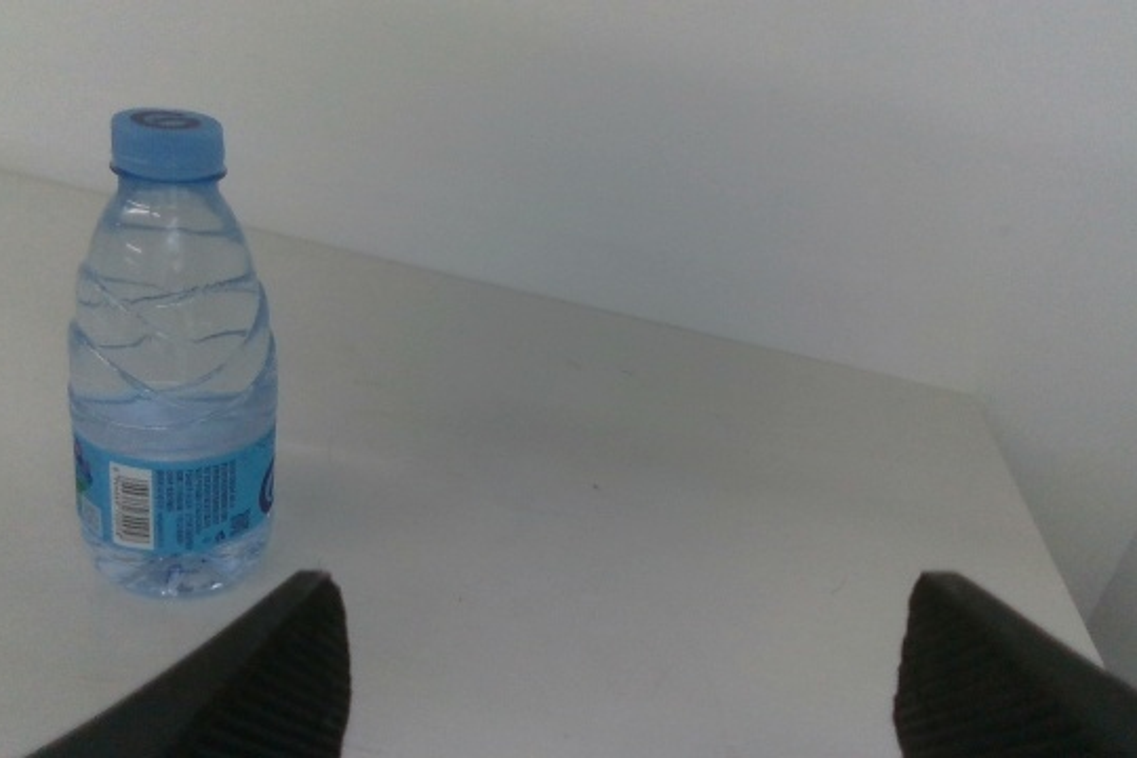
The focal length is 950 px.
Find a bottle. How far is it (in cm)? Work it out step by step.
Pixel: (171, 348)
Opposite edges: (173, 110), (173, 594)
Span in the image = 594 − 110 = 484 px
Physical span ≈ 16.7 cm
Distance = focal length × physical span / span in the image = 950 × 16.7 / 484 = 32.8 cm
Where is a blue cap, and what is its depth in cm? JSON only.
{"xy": [167, 140], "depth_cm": 28.4}
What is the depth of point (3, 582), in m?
0.336
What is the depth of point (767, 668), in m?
0.376
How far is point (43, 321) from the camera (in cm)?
48.9
